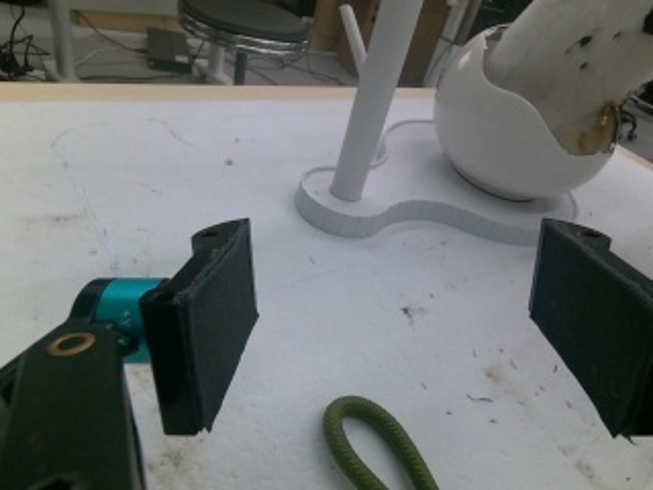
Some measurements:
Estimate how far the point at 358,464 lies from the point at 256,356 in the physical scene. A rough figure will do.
2 in
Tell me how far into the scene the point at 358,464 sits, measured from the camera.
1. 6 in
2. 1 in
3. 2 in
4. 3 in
1. 6 in
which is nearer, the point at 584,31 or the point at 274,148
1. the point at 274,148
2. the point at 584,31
2. the point at 584,31
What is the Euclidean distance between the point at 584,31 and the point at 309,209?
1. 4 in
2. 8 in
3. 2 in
2. 8 in
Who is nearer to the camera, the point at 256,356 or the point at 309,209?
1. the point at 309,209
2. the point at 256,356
2. the point at 256,356
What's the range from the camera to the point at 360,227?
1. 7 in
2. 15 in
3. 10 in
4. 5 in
3. 10 in
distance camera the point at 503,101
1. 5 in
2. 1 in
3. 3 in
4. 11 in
4. 11 in
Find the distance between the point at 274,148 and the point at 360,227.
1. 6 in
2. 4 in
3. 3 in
2. 4 in
